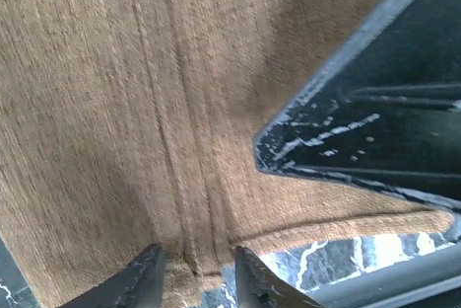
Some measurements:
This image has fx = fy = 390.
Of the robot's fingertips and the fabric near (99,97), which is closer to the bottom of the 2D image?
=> The robot's fingertips
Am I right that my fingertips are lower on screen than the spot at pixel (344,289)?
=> No
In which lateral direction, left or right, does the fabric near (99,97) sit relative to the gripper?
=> Left
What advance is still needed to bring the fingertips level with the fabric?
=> 0.024 metres
